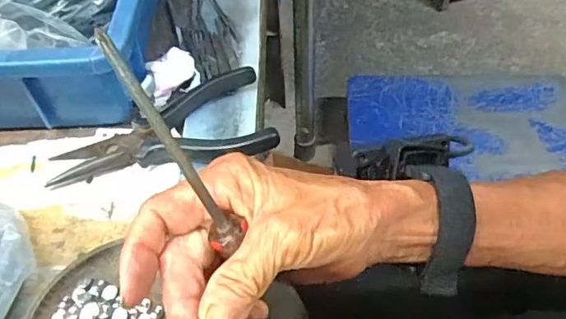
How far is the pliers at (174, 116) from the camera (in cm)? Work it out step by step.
Edges: (51, 158), (254, 81)
Physical size across the line of sight ≈ 15.1 cm
Size in the image = √((254 - 51)² + (158 - 81)²) = 217 px
Focal length ≈ 520 px
Distance = focal length × physical size / size in the image = 520 × 15.1 / 217 = 36.2 cm
